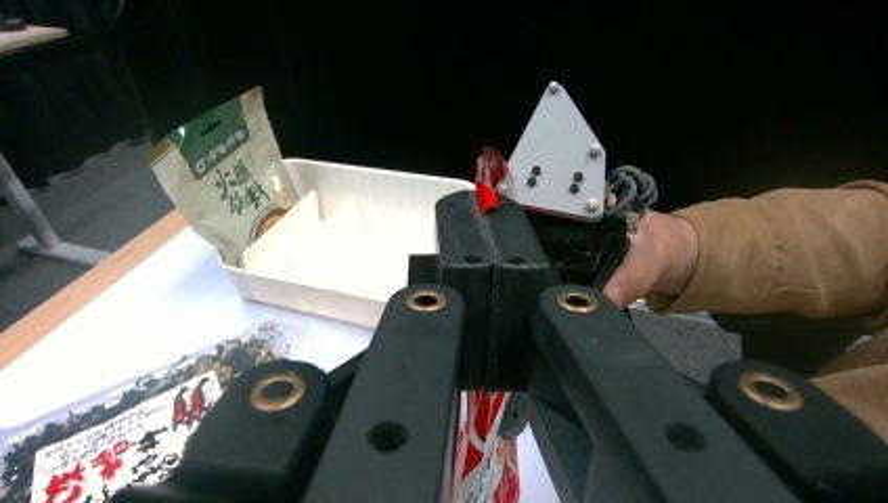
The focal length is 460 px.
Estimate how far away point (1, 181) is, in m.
1.42
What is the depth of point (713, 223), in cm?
31.3
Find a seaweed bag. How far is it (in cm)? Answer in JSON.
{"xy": [216, 162], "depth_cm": 41.0}
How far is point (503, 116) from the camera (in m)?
0.88
